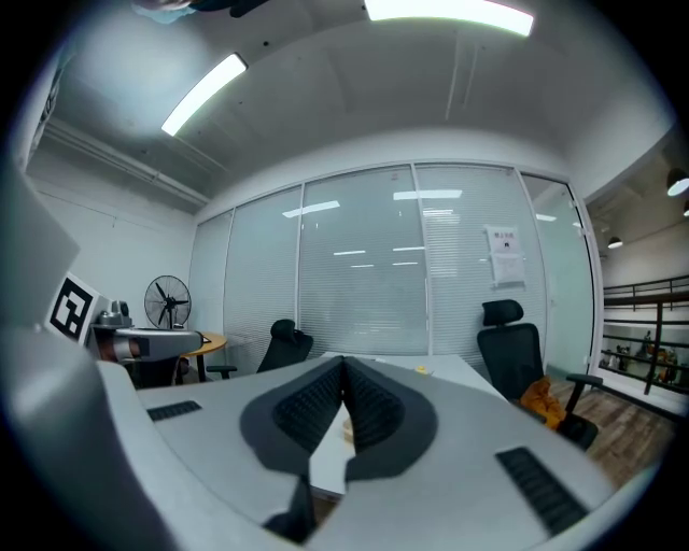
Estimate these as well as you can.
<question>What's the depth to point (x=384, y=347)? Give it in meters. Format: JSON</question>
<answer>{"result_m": 1.156}</answer>
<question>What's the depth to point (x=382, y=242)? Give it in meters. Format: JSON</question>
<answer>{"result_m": 1.276}</answer>
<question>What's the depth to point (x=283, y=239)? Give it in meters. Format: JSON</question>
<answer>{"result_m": 1.540}</answer>
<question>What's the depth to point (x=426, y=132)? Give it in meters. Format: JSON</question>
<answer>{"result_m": 1.319}</answer>
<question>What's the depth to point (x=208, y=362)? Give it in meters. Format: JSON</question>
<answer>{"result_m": 1.667}</answer>
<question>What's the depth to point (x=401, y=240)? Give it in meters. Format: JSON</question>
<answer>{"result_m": 1.239}</answer>
